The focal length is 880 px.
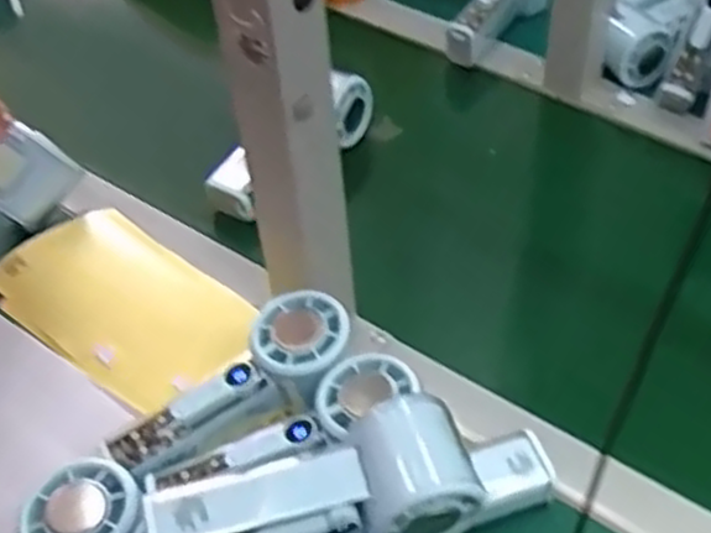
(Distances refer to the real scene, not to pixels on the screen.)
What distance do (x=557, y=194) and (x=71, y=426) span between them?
51.9cm

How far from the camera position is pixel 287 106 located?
445 mm

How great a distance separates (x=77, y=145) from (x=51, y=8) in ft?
0.776

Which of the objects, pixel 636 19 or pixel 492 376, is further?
pixel 492 376

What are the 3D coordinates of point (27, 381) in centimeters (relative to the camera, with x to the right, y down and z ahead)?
(-19.3, 7.0, 55.2)

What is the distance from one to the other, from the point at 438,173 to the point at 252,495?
0.575 meters

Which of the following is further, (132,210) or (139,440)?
(132,210)

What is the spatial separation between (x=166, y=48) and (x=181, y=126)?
0.473ft

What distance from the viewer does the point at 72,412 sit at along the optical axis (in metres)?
0.570

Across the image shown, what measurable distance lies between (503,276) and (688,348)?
0.786ft

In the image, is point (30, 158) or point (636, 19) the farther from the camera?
point (636, 19)

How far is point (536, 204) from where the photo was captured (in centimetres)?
89.5

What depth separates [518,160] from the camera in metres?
0.867

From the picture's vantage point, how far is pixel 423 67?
83.2 cm

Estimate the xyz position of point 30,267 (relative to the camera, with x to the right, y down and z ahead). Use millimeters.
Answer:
(-222, 2, 641)

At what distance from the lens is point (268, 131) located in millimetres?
460

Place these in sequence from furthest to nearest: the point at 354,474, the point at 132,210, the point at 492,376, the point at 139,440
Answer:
the point at 492,376 → the point at 132,210 → the point at 139,440 → the point at 354,474

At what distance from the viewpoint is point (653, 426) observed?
85.4 centimetres

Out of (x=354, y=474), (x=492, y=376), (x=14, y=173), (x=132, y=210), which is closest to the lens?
(x=354, y=474)

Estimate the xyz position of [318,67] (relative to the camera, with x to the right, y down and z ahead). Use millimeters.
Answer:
(-17, -99, 452)

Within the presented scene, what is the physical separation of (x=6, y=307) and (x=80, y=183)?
0.110 m

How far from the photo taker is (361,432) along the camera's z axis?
0.429 m

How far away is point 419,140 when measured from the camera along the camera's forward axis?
894mm
